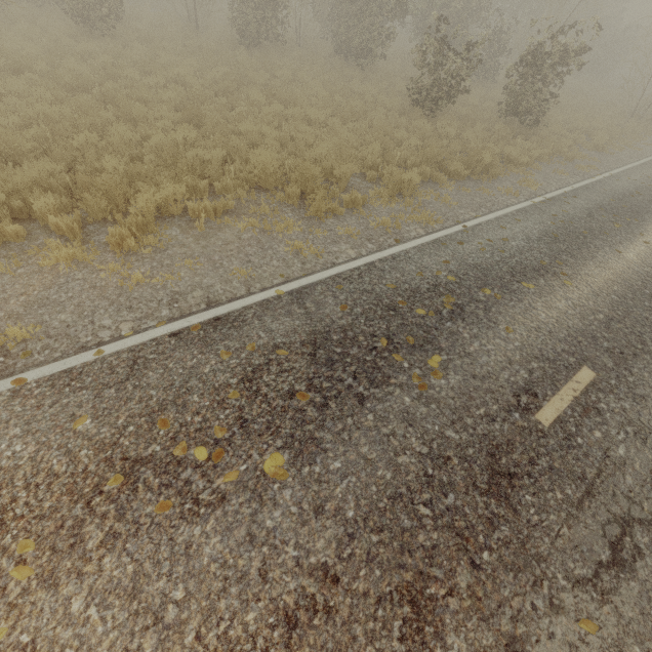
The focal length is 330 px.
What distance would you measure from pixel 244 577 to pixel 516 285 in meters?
5.99

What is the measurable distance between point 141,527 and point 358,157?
32.3 ft

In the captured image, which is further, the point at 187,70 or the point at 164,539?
the point at 187,70

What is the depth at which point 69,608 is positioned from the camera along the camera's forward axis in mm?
2357

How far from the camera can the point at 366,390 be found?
399 centimetres

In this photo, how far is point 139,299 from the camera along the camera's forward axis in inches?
188

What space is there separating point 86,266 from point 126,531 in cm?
410

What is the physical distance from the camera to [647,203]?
10.0m

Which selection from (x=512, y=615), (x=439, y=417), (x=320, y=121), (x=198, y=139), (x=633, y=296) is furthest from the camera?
(x=320, y=121)

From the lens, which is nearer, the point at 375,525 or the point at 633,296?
the point at 375,525

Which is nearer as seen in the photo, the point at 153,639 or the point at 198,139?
the point at 153,639

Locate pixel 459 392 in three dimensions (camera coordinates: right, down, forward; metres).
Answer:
(1.69, 0.84, 4.15)

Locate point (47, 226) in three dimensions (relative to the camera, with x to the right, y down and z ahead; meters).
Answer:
(-4.78, -1.72, 5.64)

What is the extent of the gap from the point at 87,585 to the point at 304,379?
2522mm

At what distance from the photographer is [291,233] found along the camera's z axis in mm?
6477

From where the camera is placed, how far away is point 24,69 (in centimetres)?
971

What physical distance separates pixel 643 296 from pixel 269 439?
24.6 feet

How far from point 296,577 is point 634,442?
4.30 meters

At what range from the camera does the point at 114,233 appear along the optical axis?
5.37 m

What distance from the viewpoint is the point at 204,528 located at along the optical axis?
280 cm

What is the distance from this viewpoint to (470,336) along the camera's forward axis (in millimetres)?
4879

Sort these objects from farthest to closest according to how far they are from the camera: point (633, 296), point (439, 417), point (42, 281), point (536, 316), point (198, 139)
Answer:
point (198, 139), point (633, 296), point (536, 316), point (42, 281), point (439, 417)
